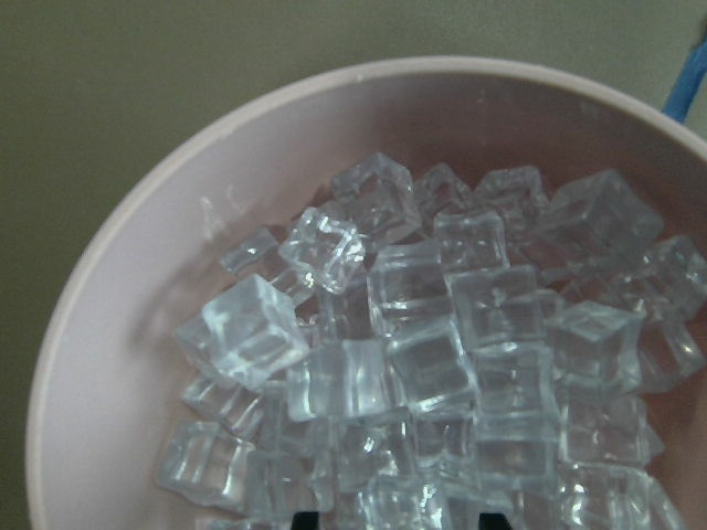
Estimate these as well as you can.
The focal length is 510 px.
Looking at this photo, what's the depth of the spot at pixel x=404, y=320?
About 159 millimeters.

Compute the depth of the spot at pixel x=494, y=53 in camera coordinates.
About 209 millimeters.

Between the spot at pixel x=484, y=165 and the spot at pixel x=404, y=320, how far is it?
About 57 millimeters.

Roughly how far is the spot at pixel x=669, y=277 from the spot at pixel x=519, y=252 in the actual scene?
About 41 millimeters.

